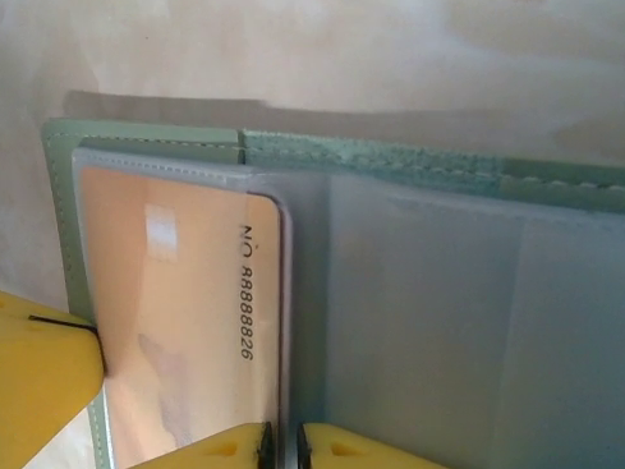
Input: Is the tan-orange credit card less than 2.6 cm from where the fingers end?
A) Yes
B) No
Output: B
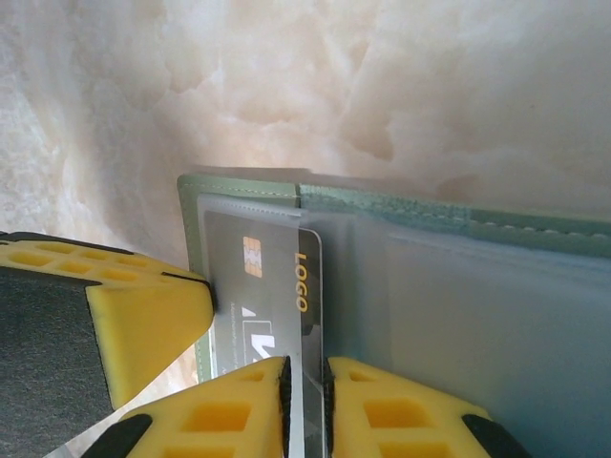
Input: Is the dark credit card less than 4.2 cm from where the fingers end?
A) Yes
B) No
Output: A
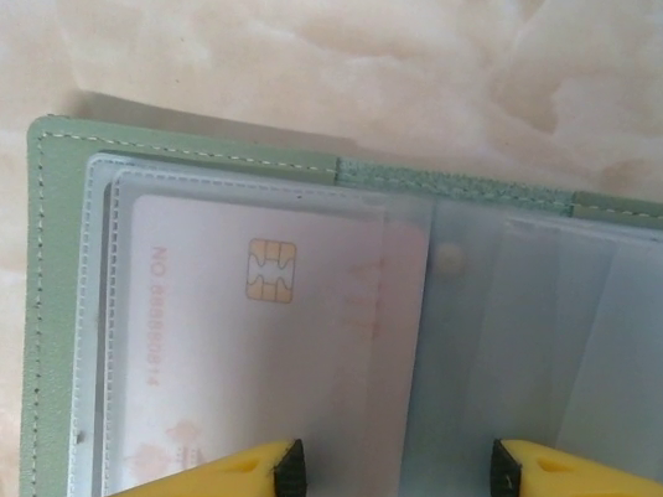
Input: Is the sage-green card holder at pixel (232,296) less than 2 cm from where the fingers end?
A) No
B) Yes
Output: A
